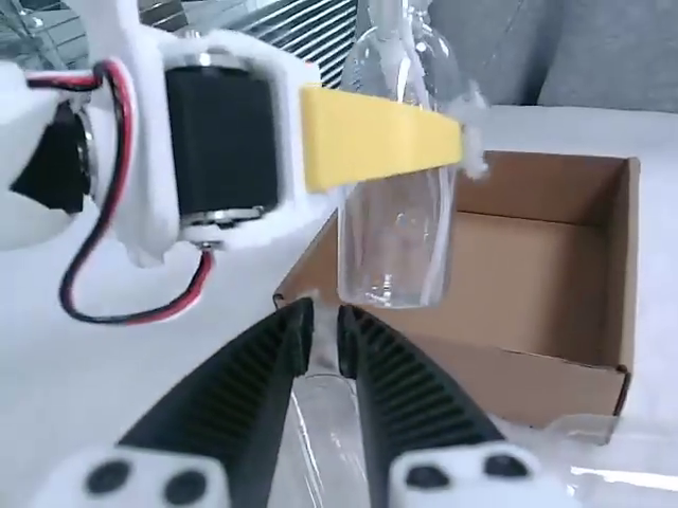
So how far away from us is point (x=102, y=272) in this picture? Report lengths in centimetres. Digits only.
37.3

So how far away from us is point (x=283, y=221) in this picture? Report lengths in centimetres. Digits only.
10.5

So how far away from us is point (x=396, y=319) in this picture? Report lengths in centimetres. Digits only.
29.8

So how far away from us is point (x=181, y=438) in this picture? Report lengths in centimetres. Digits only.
8.2

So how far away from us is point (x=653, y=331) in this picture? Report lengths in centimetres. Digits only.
26.3

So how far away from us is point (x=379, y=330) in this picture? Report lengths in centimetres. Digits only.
12.3

